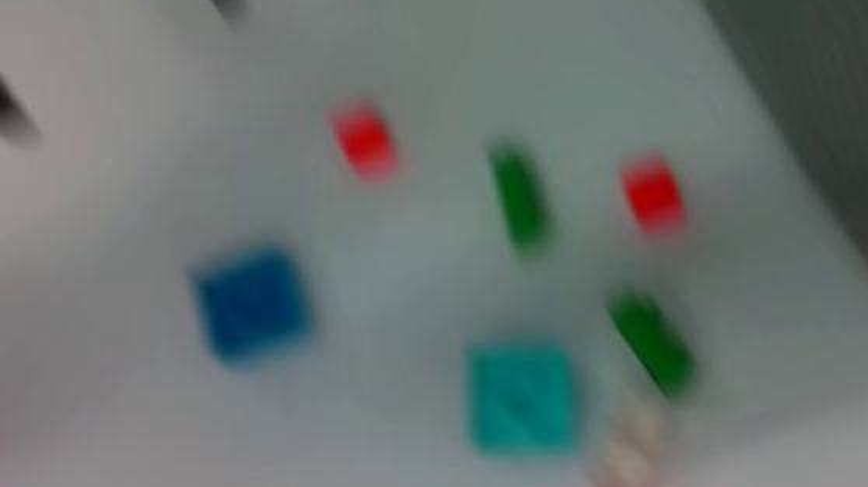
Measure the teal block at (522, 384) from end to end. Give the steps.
Real size ≈ 3.5 cm
Endpoints: (522, 341), (522, 451)
Size in pixels = 451 - 341 = 110 px
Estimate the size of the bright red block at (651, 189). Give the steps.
Real size ≈ 2.5 cm
Endpoints: (641, 158), (664, 227)
Size in pixels = √((664 - 641)² + (227 - 158)²) = 73 px
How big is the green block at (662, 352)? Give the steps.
Real size ≈ 3.7 cm
Endpoints: (621, 293), (688, 389)
Size in pixels = √((688 - 621)² + (389 - 293)²) = 117 px
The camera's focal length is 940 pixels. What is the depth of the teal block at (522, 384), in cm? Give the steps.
Depth = focal length × real size / size in pixels = 940 × 3.5 / 110 = 29.9 cm
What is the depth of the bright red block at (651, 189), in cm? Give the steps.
Depth = focal length × real size / size in pixels = 940 × 2.5 / 73 = 32.2 cm
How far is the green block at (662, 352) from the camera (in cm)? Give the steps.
Depth = focal length × real size / size in pixels = 940 × 3.7 / 117 = 29.7 cm
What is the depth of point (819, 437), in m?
0.288
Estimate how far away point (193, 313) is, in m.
0.326
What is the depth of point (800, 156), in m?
0.310
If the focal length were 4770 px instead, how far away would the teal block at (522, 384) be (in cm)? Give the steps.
Depth = focal length × real size / size in pixels = 4770 × 3.5 / 110 = 151.8 cm
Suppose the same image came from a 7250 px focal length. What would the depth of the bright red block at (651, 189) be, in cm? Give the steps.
Depth = focal length × real size / size in pixels = 7250 × 2.5 / 73 = 248.3 cm
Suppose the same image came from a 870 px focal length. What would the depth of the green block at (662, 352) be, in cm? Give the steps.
Depth = focal length × real size / size in pixels = 870 × 3.7 / 117 = 27.5 cm
